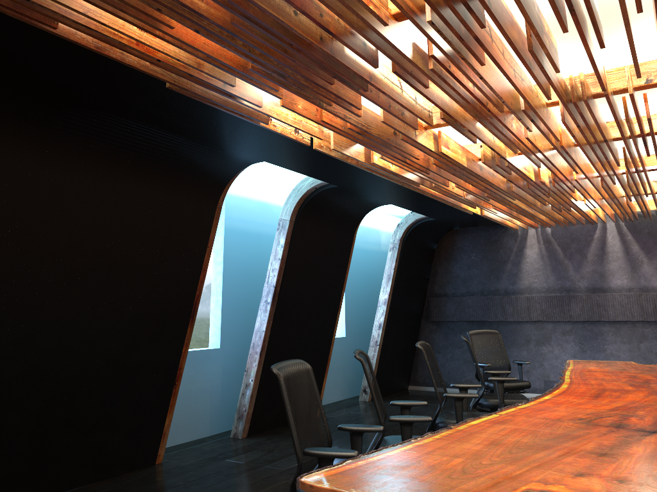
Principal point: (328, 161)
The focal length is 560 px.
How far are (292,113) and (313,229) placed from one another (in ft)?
11.6

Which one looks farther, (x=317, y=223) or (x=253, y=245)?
(x=253, y=245)

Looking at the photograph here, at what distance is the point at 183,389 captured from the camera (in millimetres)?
6869

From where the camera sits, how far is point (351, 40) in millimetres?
3096

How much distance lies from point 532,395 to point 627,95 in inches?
250

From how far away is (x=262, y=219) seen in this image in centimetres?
865

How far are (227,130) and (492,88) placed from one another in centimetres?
229

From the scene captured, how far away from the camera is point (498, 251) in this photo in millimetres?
10632

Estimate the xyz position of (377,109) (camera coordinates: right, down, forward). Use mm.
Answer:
(514, -551, 5897)

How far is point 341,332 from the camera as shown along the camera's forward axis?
1027 centimetres

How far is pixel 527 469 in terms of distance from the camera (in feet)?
8.34

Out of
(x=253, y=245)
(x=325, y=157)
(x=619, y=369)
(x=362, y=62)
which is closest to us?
(x=362, y=62)

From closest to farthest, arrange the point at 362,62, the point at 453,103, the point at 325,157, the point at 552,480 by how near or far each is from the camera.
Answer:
the point at 552,480 < the point at 362,62 < the point at 453,103 < the point at 325,157

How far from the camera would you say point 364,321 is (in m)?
10.9

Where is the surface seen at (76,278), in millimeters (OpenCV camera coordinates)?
(-2152, 1004, 4809)

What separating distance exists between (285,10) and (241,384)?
6.32m

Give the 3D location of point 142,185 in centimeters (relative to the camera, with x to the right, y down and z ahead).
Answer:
(-173, 22, 525)

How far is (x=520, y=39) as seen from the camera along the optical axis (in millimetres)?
3224

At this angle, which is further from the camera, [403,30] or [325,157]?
[325,157]

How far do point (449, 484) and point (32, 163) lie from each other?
3714 millimetres

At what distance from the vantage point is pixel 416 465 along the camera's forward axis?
2.64 metres

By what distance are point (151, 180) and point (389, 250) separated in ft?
18.5
